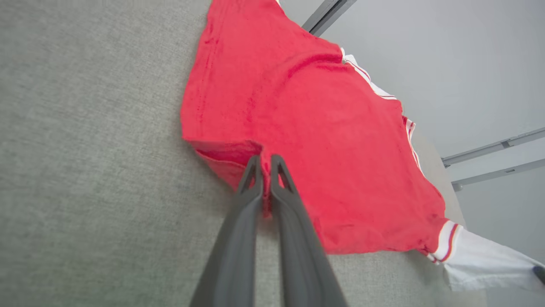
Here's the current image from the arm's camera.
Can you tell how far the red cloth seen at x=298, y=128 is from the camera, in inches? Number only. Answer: 8.6
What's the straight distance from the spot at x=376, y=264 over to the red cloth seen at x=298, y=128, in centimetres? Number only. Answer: 16.4
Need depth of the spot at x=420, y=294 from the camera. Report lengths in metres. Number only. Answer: 0.244
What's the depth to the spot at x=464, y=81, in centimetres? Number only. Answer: 70.4
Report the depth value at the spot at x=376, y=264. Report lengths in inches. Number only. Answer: 8.4
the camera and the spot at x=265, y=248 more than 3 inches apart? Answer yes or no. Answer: Yes.
